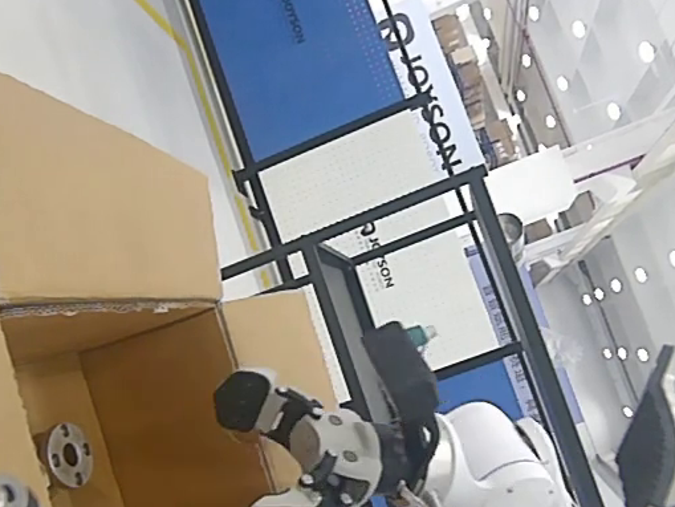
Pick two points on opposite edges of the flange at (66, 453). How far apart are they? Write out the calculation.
True size ≈ 5.5 cm
Endpoints: (56, 425), (79, 487)
Size in the image = √((79 − 56)² + (487 − 425)²) = 66 px
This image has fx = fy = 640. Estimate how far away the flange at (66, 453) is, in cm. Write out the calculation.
Distance = focal length × true size ÷ size in the image = 640 × 5.5 ÷ 66 = 53.3 cm
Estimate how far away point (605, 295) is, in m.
6.060
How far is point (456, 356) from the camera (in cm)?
334.3
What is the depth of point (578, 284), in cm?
606.0
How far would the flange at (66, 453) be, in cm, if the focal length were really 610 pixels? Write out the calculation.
Distance = focal length × true size ÷ size in the image = 610 × 5.5 ÷ 66 = 50.8 cm
